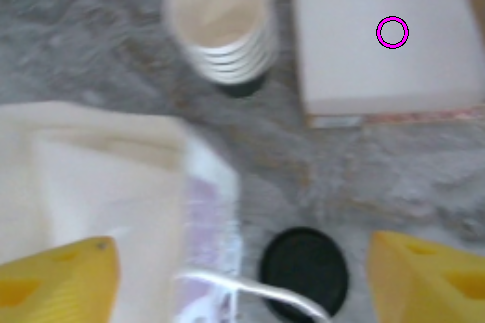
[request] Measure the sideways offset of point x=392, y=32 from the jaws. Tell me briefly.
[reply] 7.4 inches right.
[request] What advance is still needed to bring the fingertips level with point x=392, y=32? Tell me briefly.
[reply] Roughly 15.0 inches.
